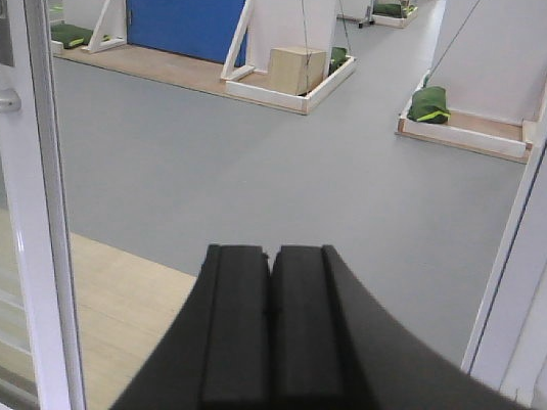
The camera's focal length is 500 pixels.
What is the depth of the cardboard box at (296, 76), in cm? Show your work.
Real size ≈ 26.6 cm
Opposite edges: (294, 95), (300, 49)
Apparent size = sqrt((300 - 294)^2 + (95 - 49)^2) = 46 px
Distance = focal length * real size / apparent size = 500 * 26.6 / 46 = 289.1 cm
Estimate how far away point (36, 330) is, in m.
0.85
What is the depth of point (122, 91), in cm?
298.4
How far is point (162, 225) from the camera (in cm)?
178.0
